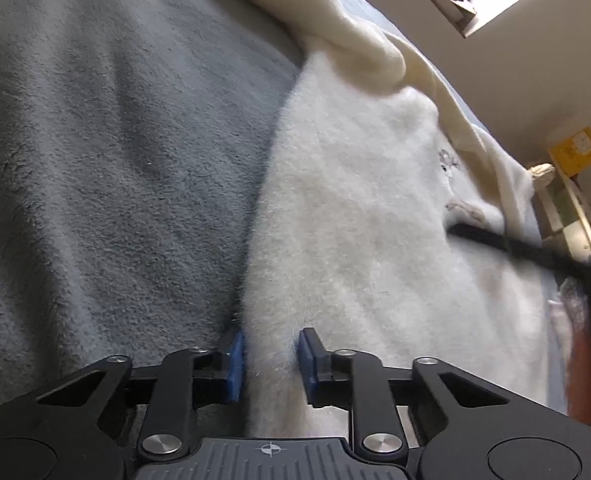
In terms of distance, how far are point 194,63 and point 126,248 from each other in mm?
142

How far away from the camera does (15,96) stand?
12.3 centimetres

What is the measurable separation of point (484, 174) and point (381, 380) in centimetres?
53.8

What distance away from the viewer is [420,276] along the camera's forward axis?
0.273 meters

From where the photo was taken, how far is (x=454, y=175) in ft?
1.490

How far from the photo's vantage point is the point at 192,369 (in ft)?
0.288

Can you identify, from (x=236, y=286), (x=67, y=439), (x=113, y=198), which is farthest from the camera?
(x=236, y=286)

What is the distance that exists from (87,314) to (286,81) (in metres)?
0.228

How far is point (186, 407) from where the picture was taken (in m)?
0.070

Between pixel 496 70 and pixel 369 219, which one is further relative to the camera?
pixel 496 70

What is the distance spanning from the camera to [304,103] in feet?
0.863

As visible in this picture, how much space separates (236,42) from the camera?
257 mm

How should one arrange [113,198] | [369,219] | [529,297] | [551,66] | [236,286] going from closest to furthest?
[113,198], [236,286], [369,219], [529,297], [551,66]

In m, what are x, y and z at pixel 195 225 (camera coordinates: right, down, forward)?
(-0.044, -0.007, 0.162)

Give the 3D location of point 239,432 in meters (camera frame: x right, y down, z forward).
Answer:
(-0.021, 0.075, 0.132)

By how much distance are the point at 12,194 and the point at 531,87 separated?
6.553 feet

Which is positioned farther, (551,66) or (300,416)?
(551,66)

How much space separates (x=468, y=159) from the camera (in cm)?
52.6

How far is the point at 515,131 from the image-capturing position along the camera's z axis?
5.354 ft

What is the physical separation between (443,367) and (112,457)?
8.1cm

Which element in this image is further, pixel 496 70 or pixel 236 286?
pixel 496 70

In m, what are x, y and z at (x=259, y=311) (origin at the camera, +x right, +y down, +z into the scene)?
(-0.016, 0.031, 0.162)

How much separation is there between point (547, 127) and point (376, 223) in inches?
75.37
